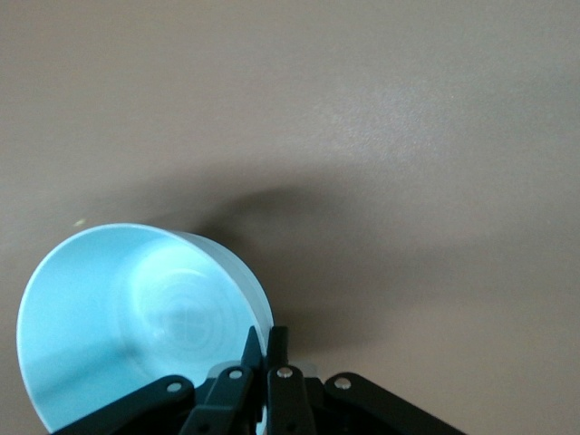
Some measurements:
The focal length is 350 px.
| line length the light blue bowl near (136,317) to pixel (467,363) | 192 mm |
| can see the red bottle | No |
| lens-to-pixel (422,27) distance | 188 mm |
